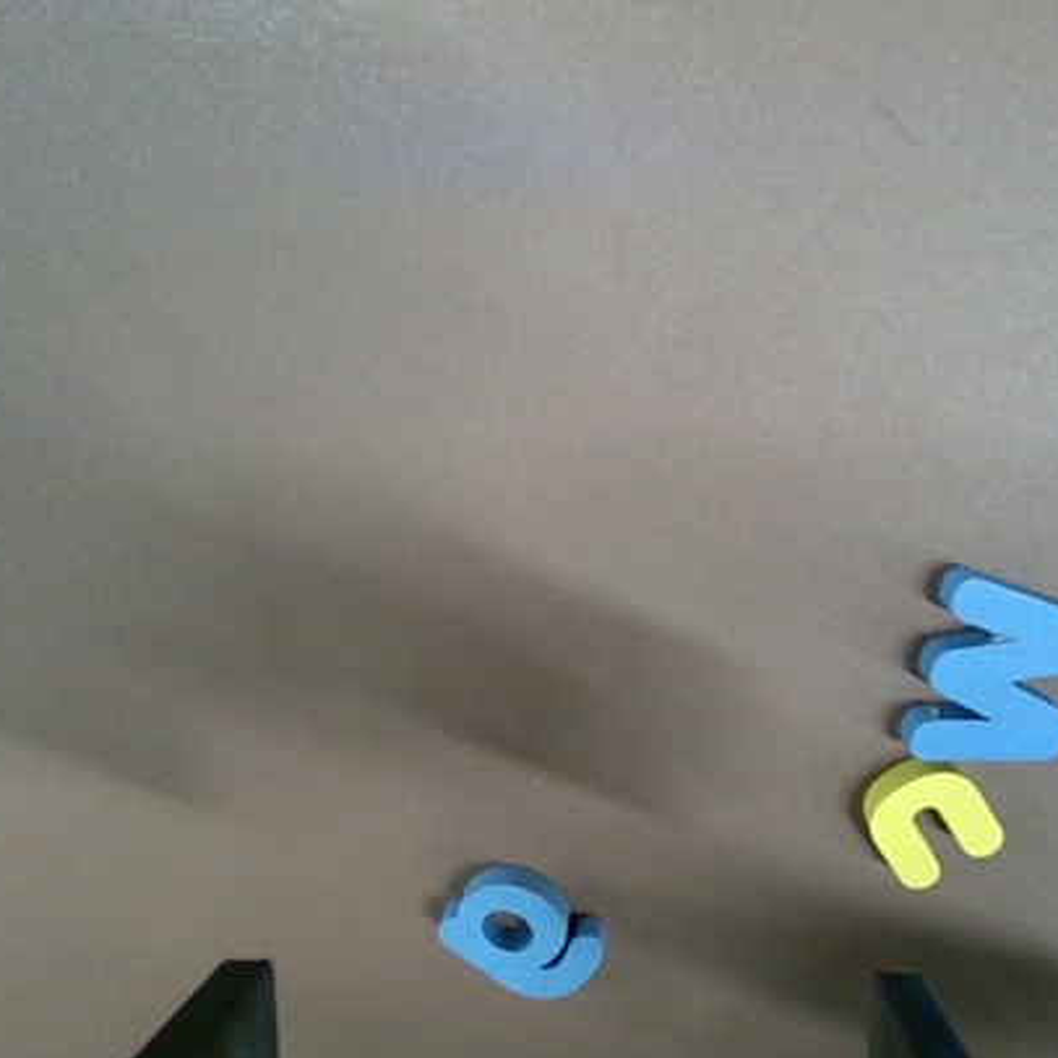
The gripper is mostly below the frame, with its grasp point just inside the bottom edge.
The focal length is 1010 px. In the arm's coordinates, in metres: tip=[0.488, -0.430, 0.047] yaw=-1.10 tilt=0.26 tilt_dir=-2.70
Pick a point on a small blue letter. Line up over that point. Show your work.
Small blue letter: at (522, 929)
Going straight down, the gripper lands at: (591, 843)
Offset right in the image: about -0.017 m
Offset up in the image: about -0.022 m
Image right, in the arm's axes = (cos(yaw), sin(yaw)) = (cos(-1.10), sin(-1.10)) = (0.454, -0.891)
Image up, in the arm's axes = (-sin(yaw), cos(yaw)) = (0.891, 0.454)
Move = offset right * image right + offset up * image up = -0.017 * (0.454, -0.891) + (-0.022) * (0.891, 0.454) = (-0.027, 0.005) m
Target = tip + move = (0.488, -0.430) + (-0.027, 0.005) = (0.461, -0.425) m
Length of the move = sqrt((-0.027)^2 + 0.005^2) = 0.027 m
Lined up to begin with (within 0.02 m)? 0.027 >= 0.02, so no
